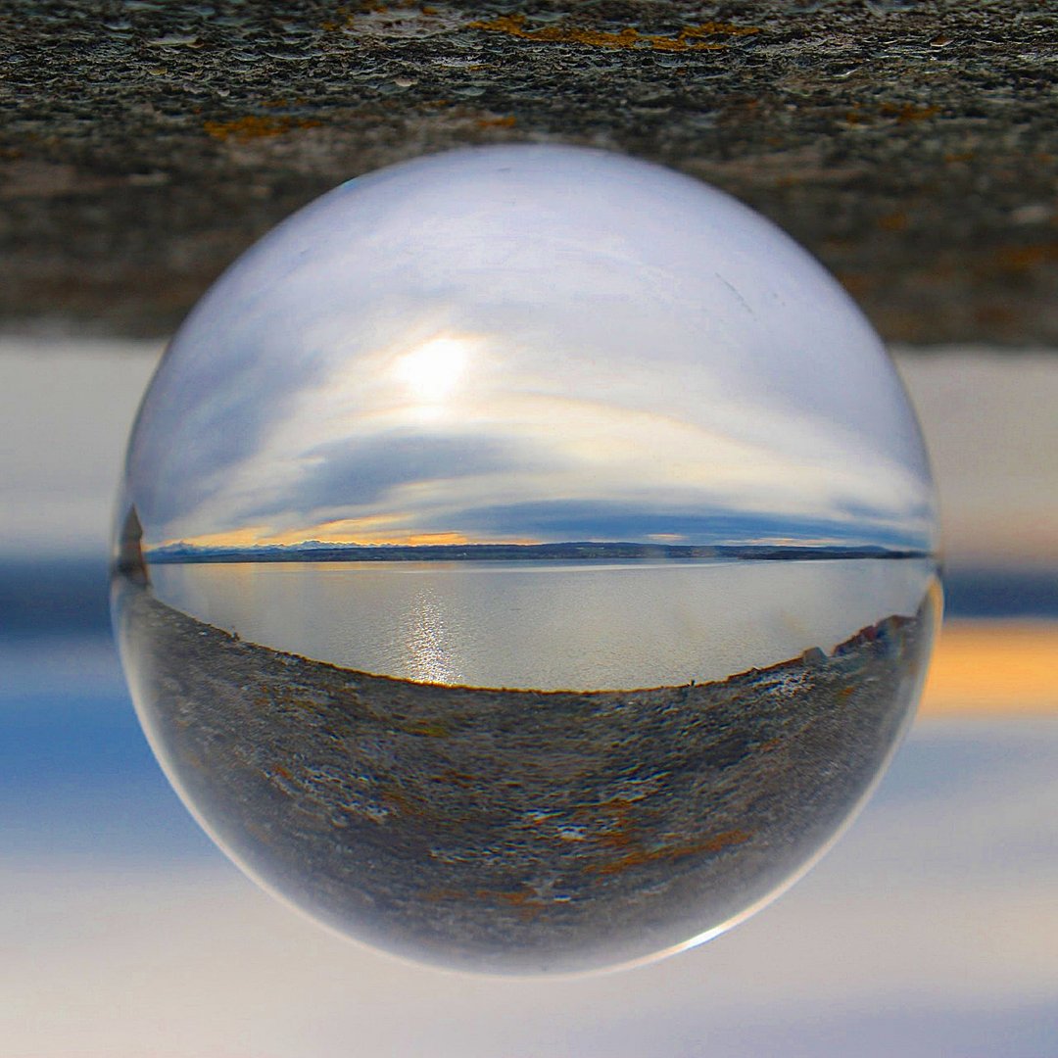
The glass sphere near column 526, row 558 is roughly 80 millimetres across.
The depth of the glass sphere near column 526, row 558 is 206 millimetres.
